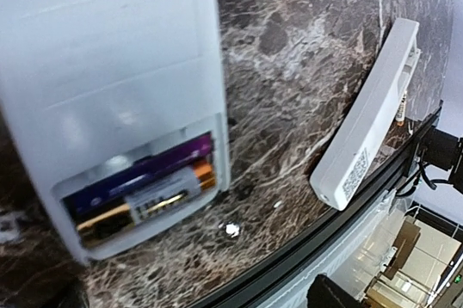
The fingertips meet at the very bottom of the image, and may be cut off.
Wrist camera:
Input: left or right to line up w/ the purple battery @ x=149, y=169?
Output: left
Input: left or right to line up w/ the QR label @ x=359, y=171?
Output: right
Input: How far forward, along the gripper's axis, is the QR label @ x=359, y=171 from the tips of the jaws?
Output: 7.4 cm
